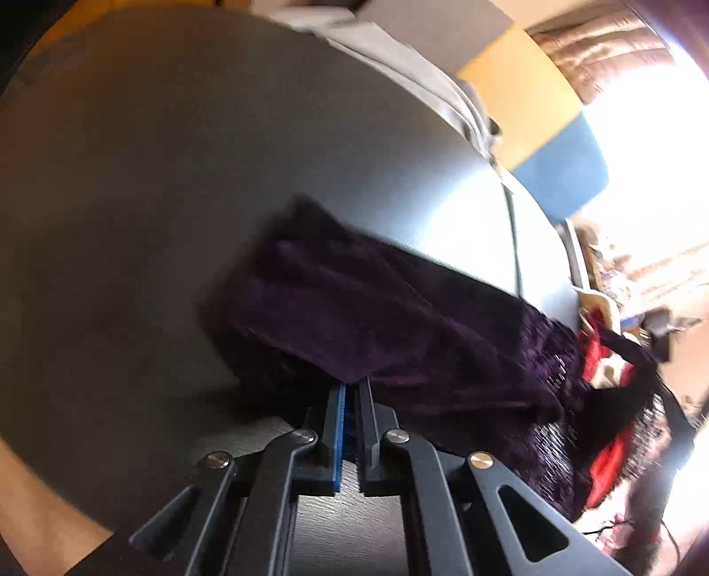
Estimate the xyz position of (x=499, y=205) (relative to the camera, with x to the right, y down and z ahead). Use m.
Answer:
(0.217, -0.142, 0.337)

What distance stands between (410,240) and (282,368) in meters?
0.14

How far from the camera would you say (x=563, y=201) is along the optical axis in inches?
31.46

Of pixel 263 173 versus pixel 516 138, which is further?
pixel 516 138

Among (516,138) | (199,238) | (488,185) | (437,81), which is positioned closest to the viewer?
(199,238)

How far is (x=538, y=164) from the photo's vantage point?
0.72 m

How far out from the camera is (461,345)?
0.17 metres

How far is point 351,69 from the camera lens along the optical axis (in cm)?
25.7

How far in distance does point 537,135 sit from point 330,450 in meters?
1.07

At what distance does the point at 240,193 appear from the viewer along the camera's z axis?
143 mm

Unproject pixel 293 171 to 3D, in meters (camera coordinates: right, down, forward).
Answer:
(-0.040, -0.090, 0.168)

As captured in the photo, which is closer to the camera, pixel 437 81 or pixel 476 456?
pixel 476 456

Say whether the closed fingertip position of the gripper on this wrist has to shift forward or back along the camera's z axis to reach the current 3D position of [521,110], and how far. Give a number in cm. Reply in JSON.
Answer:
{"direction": "forward", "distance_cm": 46.2}

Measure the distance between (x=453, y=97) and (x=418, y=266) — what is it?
618 millimetres

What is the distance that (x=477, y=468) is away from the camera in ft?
0.20

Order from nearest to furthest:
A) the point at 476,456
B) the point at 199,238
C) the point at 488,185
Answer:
1. the point at 476,456
2. the point at 199,238
3. the point at 488,185

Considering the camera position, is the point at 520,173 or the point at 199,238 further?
the point at 520,173

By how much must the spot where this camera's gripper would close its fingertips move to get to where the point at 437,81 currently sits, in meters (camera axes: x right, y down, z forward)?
(0.216, -0.590, 0.356)

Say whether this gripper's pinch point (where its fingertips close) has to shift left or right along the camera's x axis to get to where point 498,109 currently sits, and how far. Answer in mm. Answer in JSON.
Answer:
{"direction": "right", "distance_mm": 479}

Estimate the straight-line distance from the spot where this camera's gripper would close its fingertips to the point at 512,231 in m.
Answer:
0.34

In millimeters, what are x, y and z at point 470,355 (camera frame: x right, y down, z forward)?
(80, 36, 167)

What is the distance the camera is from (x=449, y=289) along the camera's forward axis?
198mm

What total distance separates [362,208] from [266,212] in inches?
2.90

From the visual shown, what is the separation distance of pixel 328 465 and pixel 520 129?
1.03 m

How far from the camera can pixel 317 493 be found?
0.210ft

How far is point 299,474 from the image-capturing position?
0.214 feet

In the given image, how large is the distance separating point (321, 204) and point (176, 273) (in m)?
0.10
